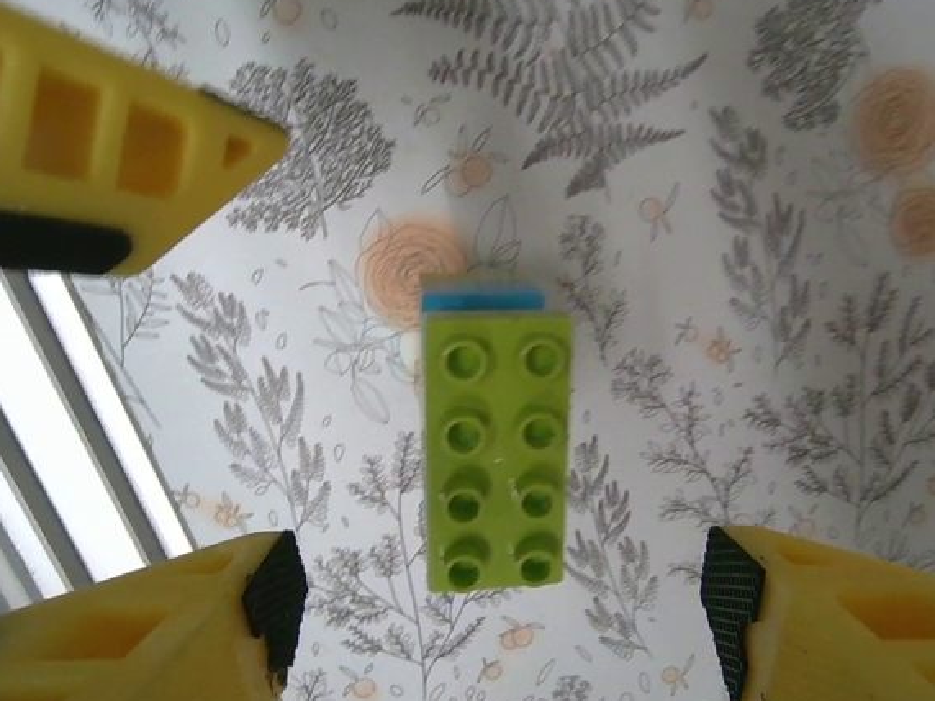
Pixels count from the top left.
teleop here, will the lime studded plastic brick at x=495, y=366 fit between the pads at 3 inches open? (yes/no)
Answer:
Yes.
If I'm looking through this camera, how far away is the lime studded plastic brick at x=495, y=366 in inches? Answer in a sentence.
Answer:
The lime studded plastic brick at x=495, y=366 sits about 5.3 inches away.
